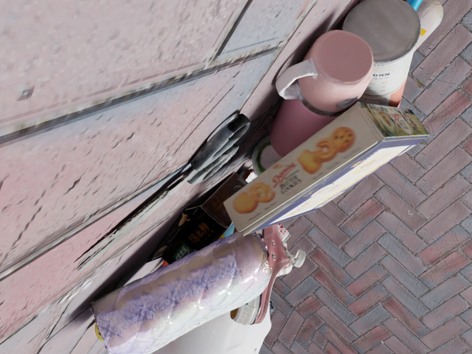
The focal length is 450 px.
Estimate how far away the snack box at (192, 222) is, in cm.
58.7
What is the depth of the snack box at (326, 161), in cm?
49.9
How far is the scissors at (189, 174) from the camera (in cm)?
35.1
